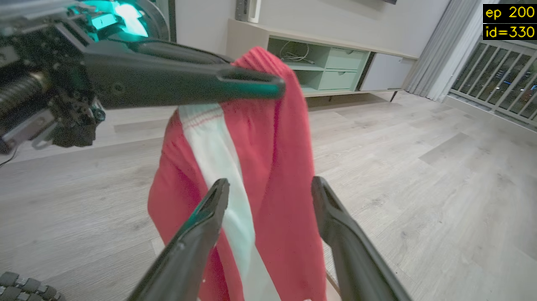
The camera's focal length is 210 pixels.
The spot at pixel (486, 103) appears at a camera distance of 10 ft.
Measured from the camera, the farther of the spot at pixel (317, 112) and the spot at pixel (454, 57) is the spot at pixel (454, 57).
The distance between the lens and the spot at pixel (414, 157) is 5 ft.
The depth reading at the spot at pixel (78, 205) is 2 ft.
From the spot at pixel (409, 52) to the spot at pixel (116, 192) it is 12 ft.
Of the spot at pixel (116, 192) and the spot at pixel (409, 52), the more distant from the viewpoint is the spot at pixel (409, 52).
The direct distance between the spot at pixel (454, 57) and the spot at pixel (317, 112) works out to 9 ft.
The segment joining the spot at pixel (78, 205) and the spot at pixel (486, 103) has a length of 15 ft.
